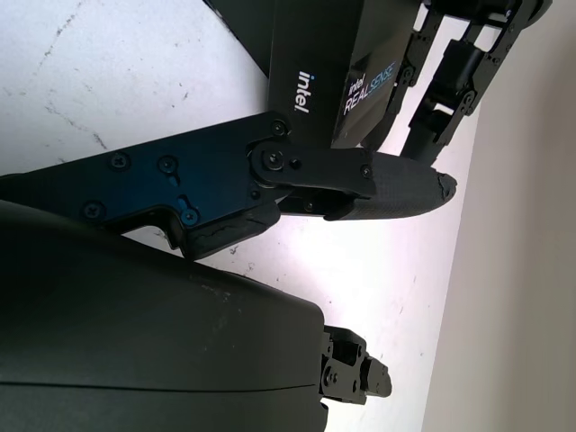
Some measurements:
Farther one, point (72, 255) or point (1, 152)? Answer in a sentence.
Point (1, 152) is more distant.

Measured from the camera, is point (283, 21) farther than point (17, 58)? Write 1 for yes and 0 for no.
1

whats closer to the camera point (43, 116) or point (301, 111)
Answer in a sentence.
Pretty sure it's point (43, 116).

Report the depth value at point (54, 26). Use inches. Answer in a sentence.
The depth is 4.5 inches.

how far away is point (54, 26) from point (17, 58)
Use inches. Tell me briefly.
0.7 inches

